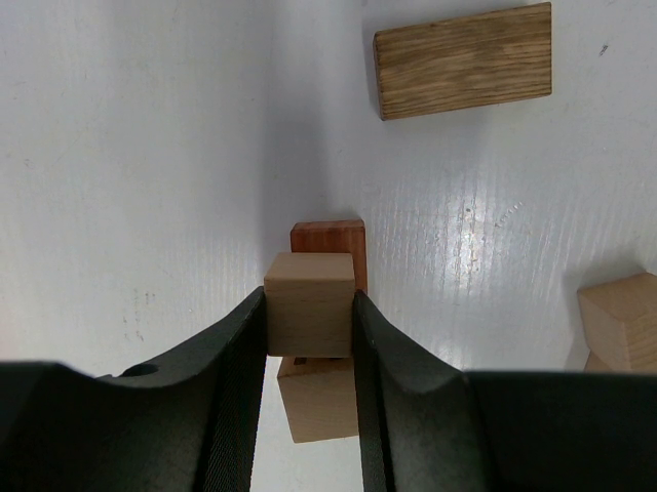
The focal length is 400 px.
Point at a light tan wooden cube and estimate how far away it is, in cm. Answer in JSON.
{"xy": [309, 286], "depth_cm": 12.9}
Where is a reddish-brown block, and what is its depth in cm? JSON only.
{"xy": [339, 236], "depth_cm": 15.6}
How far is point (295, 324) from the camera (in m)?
0.132
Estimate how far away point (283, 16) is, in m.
0.148
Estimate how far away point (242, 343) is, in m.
0.099
